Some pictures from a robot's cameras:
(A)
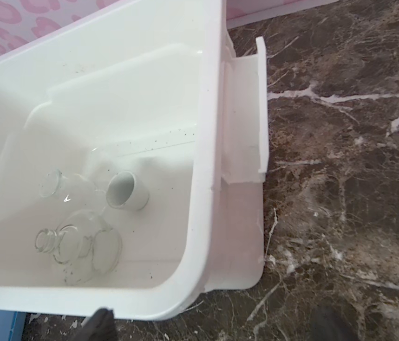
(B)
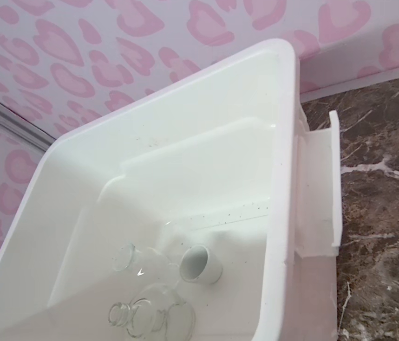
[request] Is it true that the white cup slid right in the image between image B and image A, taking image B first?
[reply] no
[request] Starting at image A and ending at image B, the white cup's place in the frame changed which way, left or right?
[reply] right
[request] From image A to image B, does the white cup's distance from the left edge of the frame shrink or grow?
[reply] grow
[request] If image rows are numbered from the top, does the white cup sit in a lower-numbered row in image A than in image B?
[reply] yes
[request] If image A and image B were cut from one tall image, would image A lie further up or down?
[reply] down
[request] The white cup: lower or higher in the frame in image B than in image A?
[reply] lower
